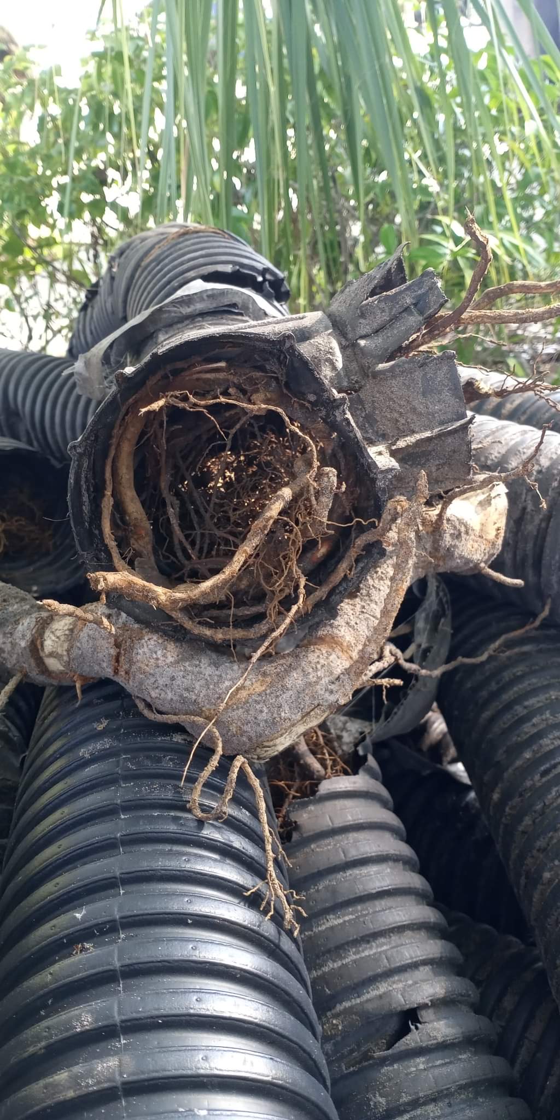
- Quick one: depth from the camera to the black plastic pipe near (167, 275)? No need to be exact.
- 148 centimetres
